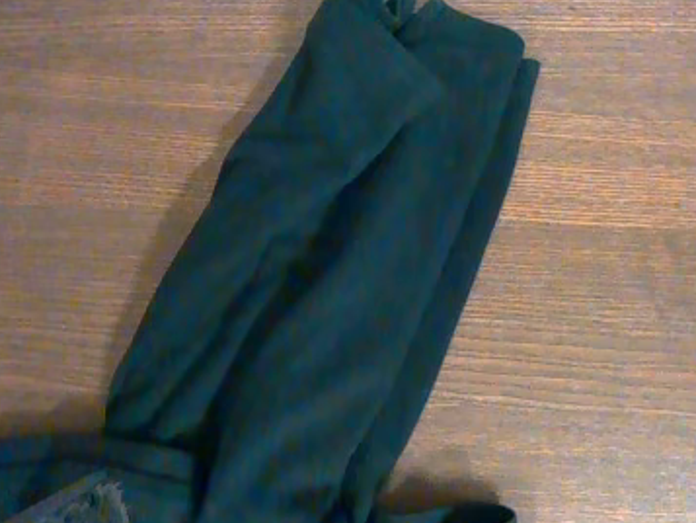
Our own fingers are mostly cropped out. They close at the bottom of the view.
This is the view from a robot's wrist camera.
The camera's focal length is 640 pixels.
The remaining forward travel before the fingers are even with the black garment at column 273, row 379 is 20.1 cm.
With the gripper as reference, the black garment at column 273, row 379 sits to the left.
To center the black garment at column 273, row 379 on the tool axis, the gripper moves 8.5 cm left and 11.9 cm down.
